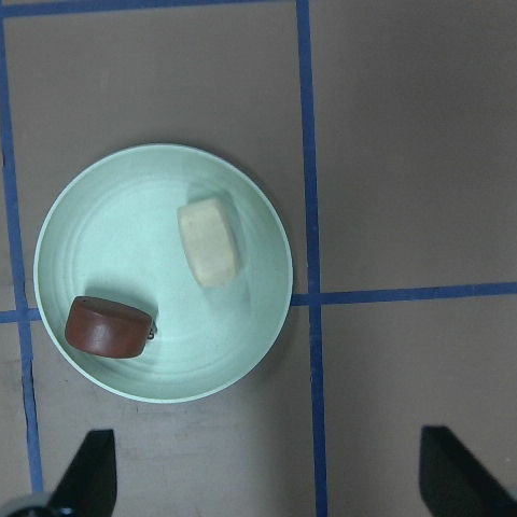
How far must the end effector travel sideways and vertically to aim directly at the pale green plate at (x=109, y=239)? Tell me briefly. Adjust 11 centimetres to the left and 5 centimetres up.
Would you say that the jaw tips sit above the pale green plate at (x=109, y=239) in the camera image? No.
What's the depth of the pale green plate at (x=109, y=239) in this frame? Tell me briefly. Roughly 40 centimetres from the viewpoint.
